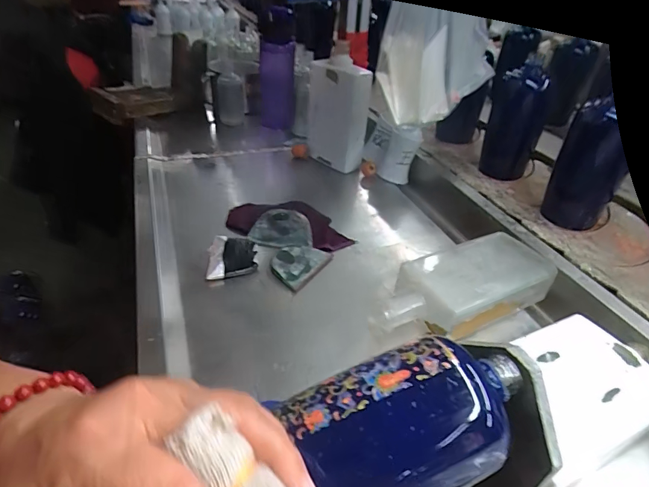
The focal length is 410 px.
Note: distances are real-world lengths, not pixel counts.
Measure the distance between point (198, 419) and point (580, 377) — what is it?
335 mm

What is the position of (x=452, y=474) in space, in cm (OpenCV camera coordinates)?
(7.0, 12.5, 22.0)

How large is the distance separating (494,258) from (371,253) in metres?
0.154

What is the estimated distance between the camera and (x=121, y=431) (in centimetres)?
14.8

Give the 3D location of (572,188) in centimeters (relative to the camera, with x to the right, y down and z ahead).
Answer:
(33.9, -7.5, 55.5)

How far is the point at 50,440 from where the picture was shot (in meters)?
0.146

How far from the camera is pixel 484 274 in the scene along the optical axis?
0.456m

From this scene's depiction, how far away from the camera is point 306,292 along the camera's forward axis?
0.476m

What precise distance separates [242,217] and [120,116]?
0.468 metres

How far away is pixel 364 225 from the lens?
59.5 cm

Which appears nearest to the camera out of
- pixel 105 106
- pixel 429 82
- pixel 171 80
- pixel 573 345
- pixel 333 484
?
pixel 333 484

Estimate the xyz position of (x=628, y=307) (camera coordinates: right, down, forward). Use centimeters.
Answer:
(33.5, 7.0, 44.7)

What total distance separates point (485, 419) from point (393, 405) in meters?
0.060

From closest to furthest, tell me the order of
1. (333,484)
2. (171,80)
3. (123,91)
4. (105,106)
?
1. (333,484)
2. (105,106)
3. (123,91)
4. (171,80)

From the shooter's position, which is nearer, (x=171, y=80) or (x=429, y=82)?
(x=429, y=82)

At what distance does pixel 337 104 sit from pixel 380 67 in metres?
0.228

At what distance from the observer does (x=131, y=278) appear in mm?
1580

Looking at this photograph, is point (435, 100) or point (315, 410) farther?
point (435, 100)

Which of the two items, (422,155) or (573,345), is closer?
(573,345)

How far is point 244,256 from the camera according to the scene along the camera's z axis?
505 mm

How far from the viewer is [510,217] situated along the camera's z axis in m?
0.579

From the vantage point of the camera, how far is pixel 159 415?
0.524 ft

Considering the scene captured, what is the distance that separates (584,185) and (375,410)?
1.618ft
